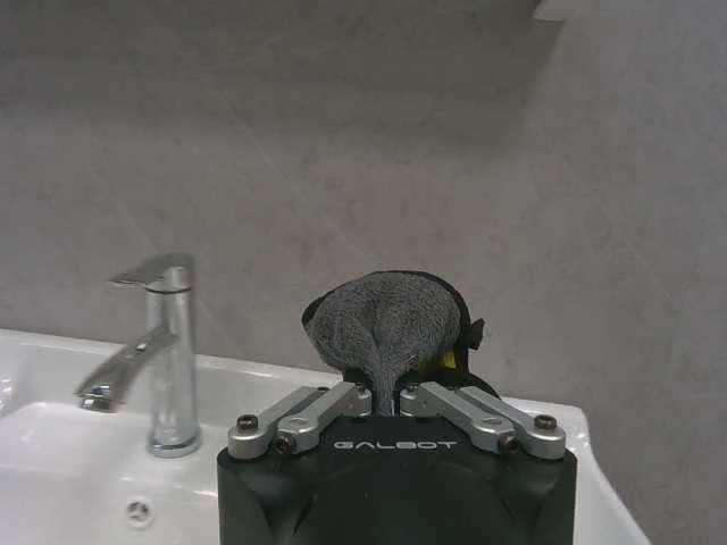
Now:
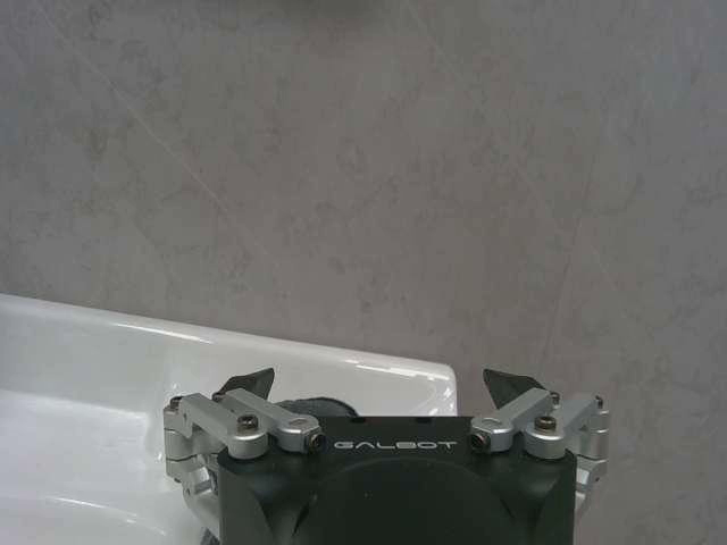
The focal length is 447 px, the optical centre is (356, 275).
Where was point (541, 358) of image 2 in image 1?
[656, 399]
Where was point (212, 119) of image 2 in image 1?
[391, 229]
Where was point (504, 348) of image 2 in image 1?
[624, 392]
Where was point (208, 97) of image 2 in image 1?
[388, 213]
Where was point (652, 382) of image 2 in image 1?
out of view
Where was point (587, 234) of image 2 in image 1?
[695, 299]
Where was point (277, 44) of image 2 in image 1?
[440, 171]
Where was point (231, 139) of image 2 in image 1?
[404, 242]
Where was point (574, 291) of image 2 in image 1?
[684, 345]
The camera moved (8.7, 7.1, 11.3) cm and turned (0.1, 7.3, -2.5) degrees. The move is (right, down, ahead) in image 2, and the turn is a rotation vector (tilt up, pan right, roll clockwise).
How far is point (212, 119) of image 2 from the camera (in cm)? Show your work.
In image 1: (391, 229)
Lens distortion: small
With the camera's turn undone = (391, 229) rotated by (-0.1, -7.3, 2.5) degrees = (336, 230)
Shift in x = 336 − 212 = 124 px
Pixels from centre = 336 − 356 = -20 px
Depth = (focal length × move right − pixels from centre × move ahead) ÷ shift = (447 × 8.7 − (-20) × 11.3) ÷ 124 = (3888.9 − (-226)) ÷ 124 = 4114.9 ÷ 124 = 33.2 cm
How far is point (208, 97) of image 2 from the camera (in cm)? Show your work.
In image 1: (388, 213)
Lens distortion: small
With the camera's turn undone = (388, 213) rotated by (-0.1, -7.3, 2.5) degrees = (334, 214)
Shift in x = 334 − 208 = 126 px
Pixels from centre = 334 − 356 = -22 px
Depth = (focal length × move right − pixels from centre × move ahead) ÷ shift = (447 × 8.7 − (-22) × 11.3) ÷ 126 = (3888.9 − (-248.6)) ÷ 126 = 4137.5 ÷ 126 = 32.8 cm
